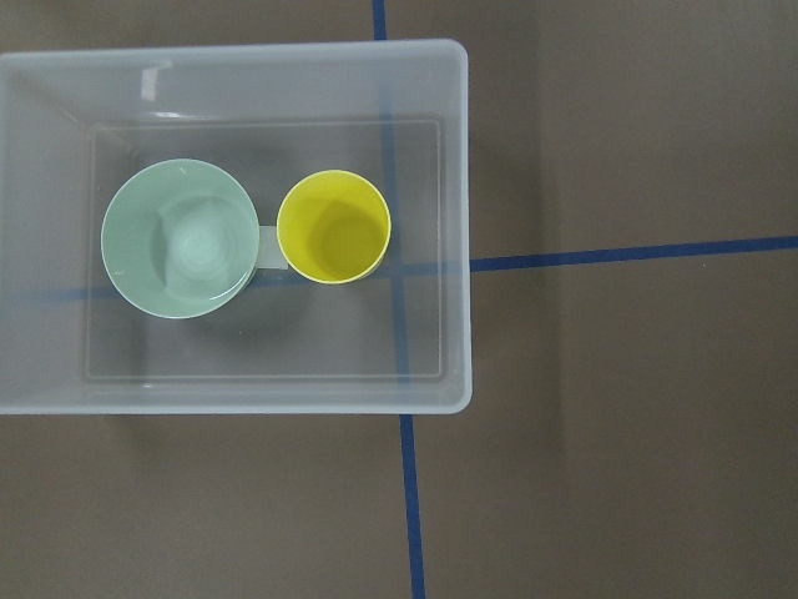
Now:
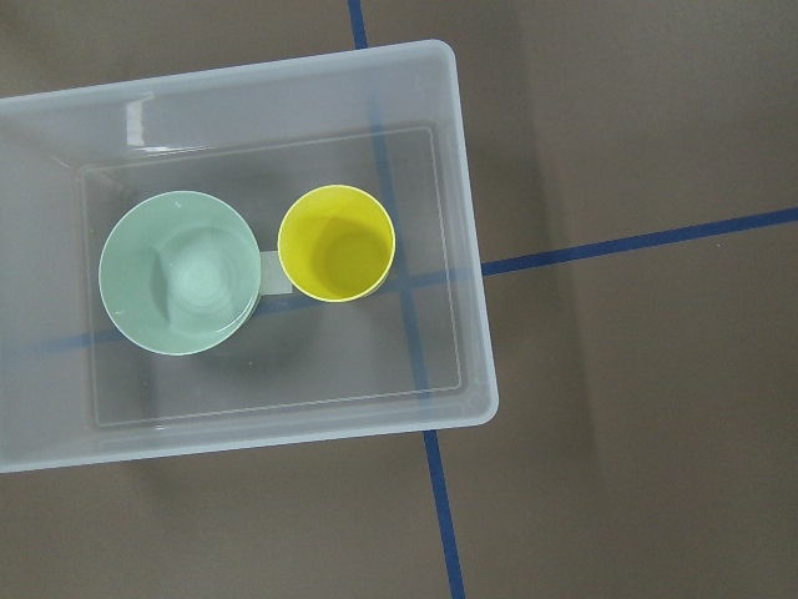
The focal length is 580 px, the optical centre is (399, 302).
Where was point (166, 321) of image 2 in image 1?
[163, 284]
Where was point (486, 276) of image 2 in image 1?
[476, 272]
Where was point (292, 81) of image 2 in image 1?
[306, 64]
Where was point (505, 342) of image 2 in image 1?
[488, 337]
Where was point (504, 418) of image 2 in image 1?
[477, 409]
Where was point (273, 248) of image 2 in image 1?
[273, 224]
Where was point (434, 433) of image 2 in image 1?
[410, 417]
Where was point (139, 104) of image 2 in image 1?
[155, 70]
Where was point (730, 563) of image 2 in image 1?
[677, 568]
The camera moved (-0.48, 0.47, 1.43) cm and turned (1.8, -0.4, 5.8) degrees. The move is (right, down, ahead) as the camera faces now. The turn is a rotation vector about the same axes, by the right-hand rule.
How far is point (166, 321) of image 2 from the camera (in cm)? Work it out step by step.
Same point in image 1: (163, 284)
Lens distortion: small
Corrected for the turn = (163, 284) rotated by (-1.8, 0.4, -5.8) degrees = (168, 326)
Parallax in y = 326 − 321 = 5 px, too small to triangulate
Estimated depth ≈ 45.9 cm
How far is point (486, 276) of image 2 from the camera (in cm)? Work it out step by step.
Same point in image 1: (476, 272)
Lens distortion: small
Corrected for the turn = (476, 272) rotated by (-1.8, 0.4, -5.8) degrees = (478, 282)
Parallax in x = 478 − 486 = -8 px, too small to triangulate
Estimated depth ≈ 45.0 cm
